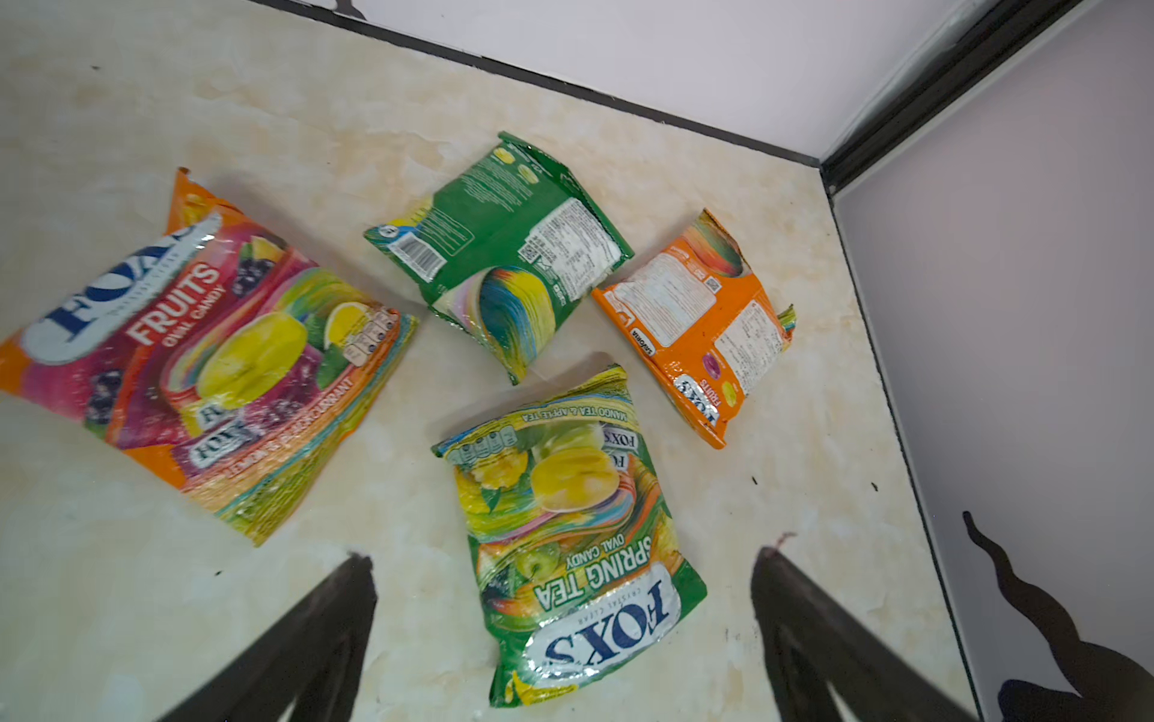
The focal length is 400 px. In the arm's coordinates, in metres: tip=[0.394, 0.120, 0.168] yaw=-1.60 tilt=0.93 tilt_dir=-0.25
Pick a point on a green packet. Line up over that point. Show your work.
Green packet: at (506, 246)
Spot straight below the gripper: (494, 561)
Error right in the picture ≈ -0.006 m, after correcting for the viewing angle (in raw pixels, the point is right of the landing spot)
Error up in the picture ≈ 0.181 m
Picture right, in the arm's axes = (cos(yaw), sin(yaw)) = (cos(-1.60), sin(-1.60)) = (-0.029, -1.000)
Picture up, in the arm's axes = (-sin(yaw), cos(yaw)) = (1.000, -0.029)
Move = error right × picture right + error up × picture up = -0.006 × (-0.029, -1.000) + 0.181 × (1.000, -0.029) = (0.181, 0.001) m
New position = tip + move = (0.394, 0.120) + (0.181, 0.001) = (0.575, 0.121) m
Length of the move = √(0.181² + 0.001²) = 0.181 m
Lined up to begin with (within 0.02 m)? 0.181 ≥ 0.02, so no
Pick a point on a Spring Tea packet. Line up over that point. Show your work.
Spring Tea packet: at (691, 309)
Spot straight below the gripper: (494, 561)
Error right in the picture ≈ 0.133 m
Error up in the picture ≈ 0.158 m
Picture right, in the arm's axes = (cos(yaw), sin(yaw)) = (cos(-1.60), sin(-1.60)) = (-0.029, -1.000)
Picture up, in the arm's axes = (-sin(yaw), cos(yaw)) = (1.000, -0.029)
Move = error right × picture right + error up × picture up = 0.133 × (-0.029, -1.000) + 0.158 × (1.000, -0.029) = (0.154, -0.138) m
New position = tip + move = (0.394, 0.120) + (0.154, -0.138) = (0.548, -0.018) m
Length of the move = √(0.154² + (-0.138)²) = 0.207 m
Lined up to begin with (within 0.02 m)? 0.207 ≥ 0.02, so no
